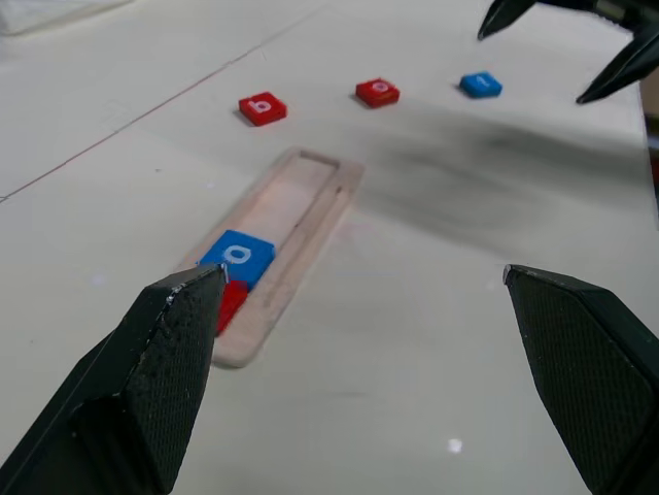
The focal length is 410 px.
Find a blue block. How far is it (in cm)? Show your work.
Pixel: (481, 84)
Edges: (457, 85), (501, 85)
Size in pixels = 501 − 457 = 44 px
Actual size ≈ 4.4 cm
Distance from the camera = focal length × actual size ÷ size in pixels = 410 × 4.4 ÷ 44 = 41.0 cm
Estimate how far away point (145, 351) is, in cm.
6.2
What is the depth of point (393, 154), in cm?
32.3
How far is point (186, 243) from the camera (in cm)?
24.0
